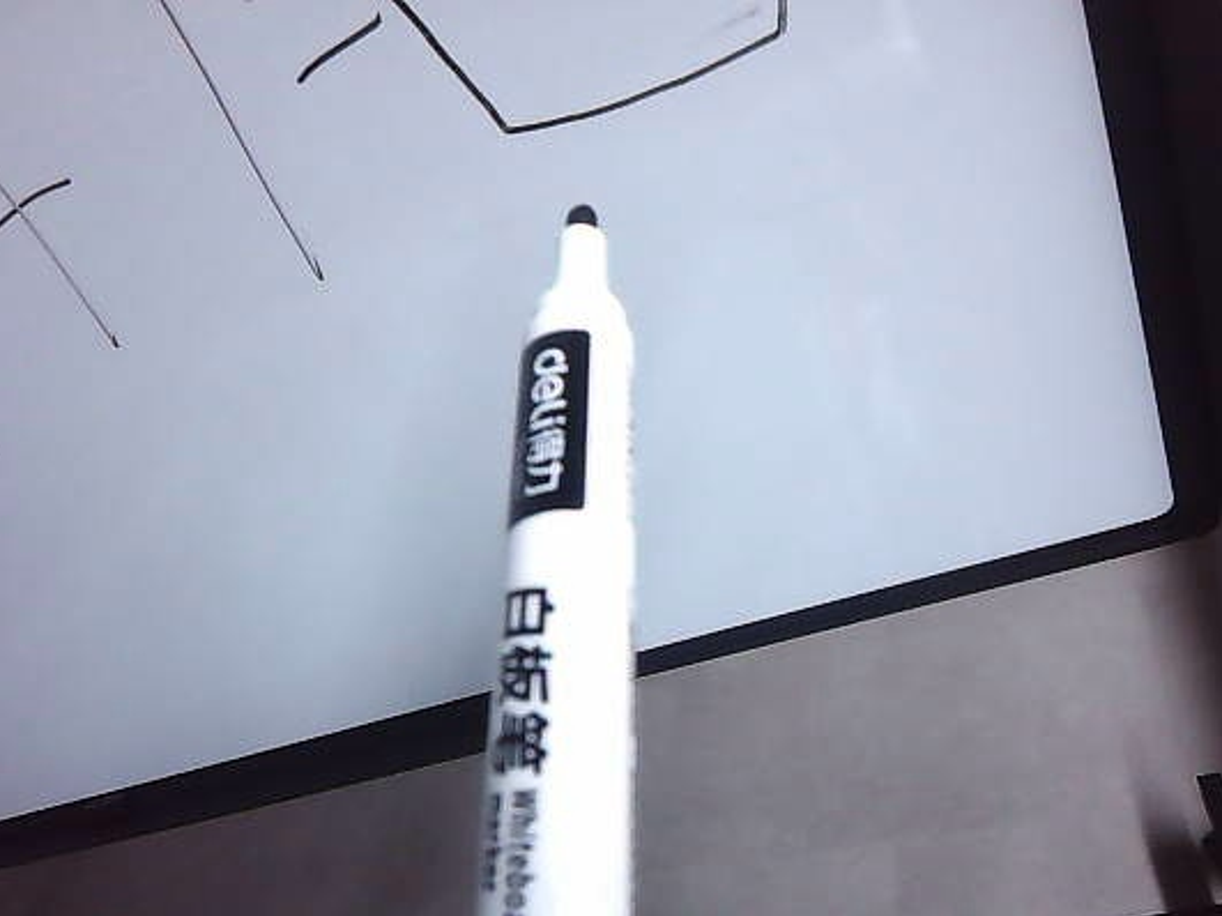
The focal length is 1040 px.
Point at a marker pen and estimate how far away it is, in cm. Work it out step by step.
Location: (558, 624)
Edge pixels: (500, 661), (633, 672)
Span in pixels = sqrt((633 - 500)^2 + (672 - 661)^2) = 133 px
Actual span ≈ 1.4 cm
Distance from the camera = focal length * actual span / span in pixels = 1040 * 1.4 / 133 = 10.9 cm
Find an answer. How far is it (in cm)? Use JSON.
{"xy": [597, 104], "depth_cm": 35.2}
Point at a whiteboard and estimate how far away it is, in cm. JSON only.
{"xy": [875, 392], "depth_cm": 42.0}
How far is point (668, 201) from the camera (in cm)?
37.3
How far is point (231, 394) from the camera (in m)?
0.439
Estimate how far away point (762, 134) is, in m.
0.356
